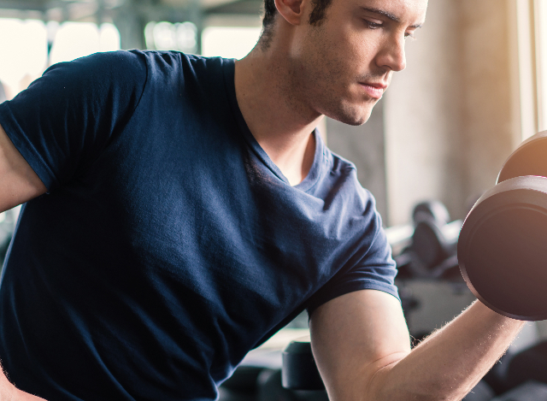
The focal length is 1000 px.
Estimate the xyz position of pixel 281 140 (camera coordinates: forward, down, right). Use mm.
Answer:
(1455, -87, 12)

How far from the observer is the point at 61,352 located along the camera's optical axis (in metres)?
1.32

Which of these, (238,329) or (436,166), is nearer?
(238,329)

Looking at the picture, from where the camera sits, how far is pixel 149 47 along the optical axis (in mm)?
5070

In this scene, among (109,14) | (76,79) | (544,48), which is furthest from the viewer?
(109,14)

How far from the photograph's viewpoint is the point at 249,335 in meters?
1.44

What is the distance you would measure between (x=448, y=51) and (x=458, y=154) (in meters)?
0.39

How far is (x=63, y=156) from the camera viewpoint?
1287 mm

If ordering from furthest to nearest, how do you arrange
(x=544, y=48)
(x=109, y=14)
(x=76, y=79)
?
(x=109, y=14)
(x=544, y=48)
(x=76, y=79)

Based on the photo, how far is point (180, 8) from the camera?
16.2 ft

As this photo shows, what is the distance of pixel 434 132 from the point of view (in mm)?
3734

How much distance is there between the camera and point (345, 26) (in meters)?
1.34

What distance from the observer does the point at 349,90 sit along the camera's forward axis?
4.46 feet

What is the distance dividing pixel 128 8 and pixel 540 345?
3.09 m

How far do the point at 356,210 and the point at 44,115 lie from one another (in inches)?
19.6

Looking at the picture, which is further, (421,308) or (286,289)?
(421,308)

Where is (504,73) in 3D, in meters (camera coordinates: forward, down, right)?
(3.57, -0.46, 0.83)

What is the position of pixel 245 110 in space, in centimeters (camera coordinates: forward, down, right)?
(144, -13, -4)

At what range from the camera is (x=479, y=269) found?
1.10 m

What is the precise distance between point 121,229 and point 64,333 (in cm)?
16

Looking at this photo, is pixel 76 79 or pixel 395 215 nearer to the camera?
pixel 76 79

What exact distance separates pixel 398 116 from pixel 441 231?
937 mm

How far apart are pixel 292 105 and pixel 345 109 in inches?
3.6
